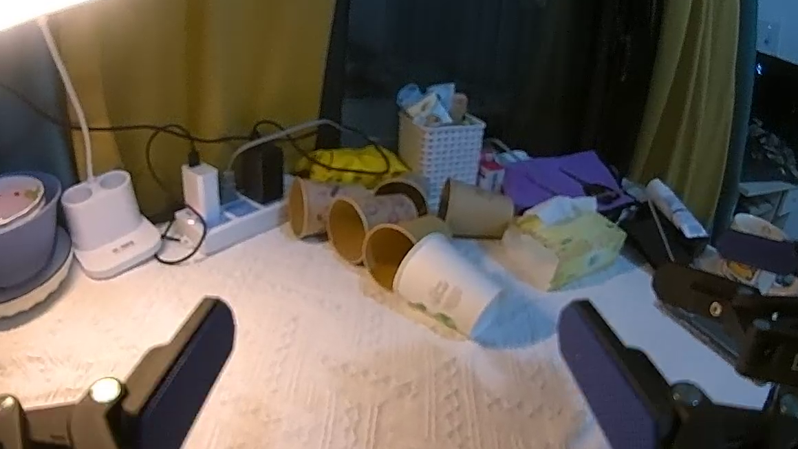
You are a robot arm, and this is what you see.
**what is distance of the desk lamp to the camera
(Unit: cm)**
41cm

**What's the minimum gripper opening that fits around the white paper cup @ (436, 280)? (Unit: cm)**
6cm

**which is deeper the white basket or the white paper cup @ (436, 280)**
the white basket

